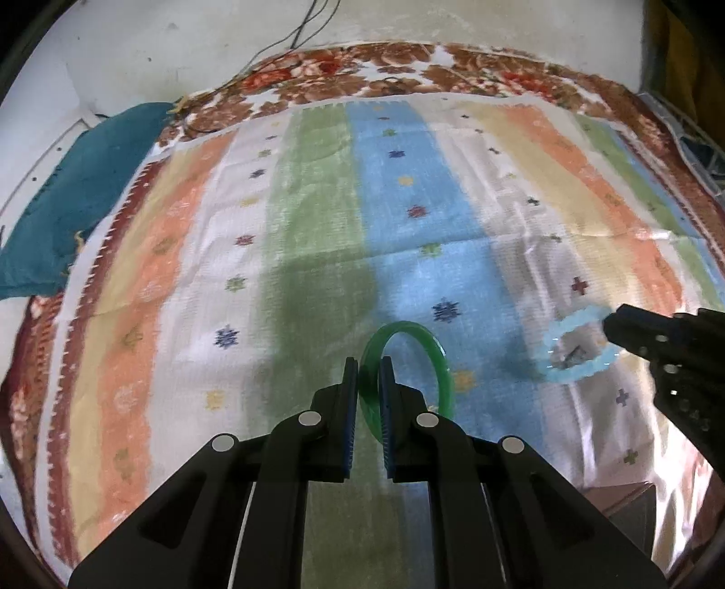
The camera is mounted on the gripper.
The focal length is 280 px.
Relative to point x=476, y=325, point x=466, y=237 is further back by 0.04m.
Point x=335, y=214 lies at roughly 0.28m from the camera.
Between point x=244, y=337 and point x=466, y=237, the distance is 0.22m.
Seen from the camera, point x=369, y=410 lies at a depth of 0.12m.
